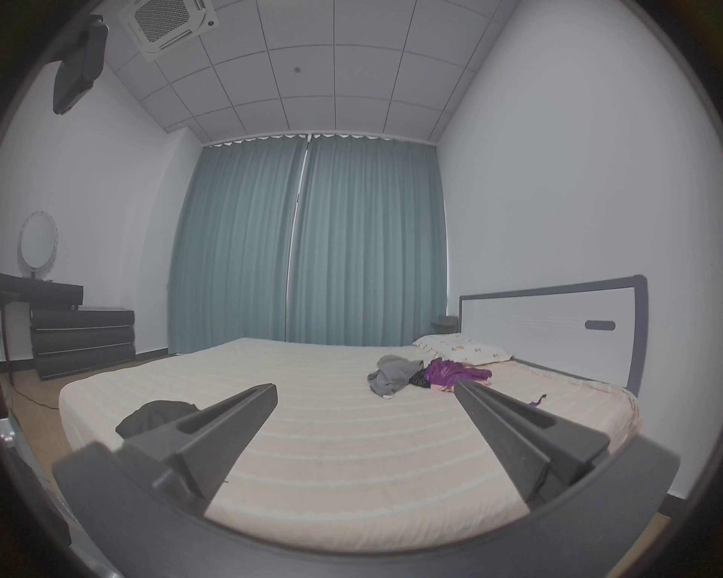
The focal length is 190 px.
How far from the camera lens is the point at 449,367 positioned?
0.743m

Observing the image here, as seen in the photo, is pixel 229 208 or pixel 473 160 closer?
pixel 473 160

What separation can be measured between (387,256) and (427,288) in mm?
548

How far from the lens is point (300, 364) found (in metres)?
1.005

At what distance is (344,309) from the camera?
76.25 inches

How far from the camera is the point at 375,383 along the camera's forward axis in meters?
0.732

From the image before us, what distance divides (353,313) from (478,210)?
1.489m

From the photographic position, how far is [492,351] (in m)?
1.022

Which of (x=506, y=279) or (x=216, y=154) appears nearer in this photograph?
(x=506, y=279)

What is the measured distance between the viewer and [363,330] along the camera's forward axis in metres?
1.937

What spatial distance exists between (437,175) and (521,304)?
6.237 feet

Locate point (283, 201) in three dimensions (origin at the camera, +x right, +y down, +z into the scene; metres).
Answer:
(-0.853, -0.985, 1.970)

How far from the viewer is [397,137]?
6.932 feet

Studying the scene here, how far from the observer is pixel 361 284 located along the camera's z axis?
1964 millimetres

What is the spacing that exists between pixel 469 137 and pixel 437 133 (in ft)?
2.507

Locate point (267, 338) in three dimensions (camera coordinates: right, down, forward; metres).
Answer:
(-0.954, 0.502, 1.856)

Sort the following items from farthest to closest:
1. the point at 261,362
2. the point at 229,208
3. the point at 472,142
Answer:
the point at 229,208
the point at 472,142
the point at 261,362

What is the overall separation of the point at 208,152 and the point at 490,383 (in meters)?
3.854

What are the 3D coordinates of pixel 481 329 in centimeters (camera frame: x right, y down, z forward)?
(91.8, 29.7, 132.5)

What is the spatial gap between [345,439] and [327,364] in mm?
653

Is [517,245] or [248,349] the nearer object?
[517,245]

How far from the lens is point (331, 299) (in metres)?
1.934

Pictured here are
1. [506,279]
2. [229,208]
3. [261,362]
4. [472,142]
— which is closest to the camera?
[261,362]
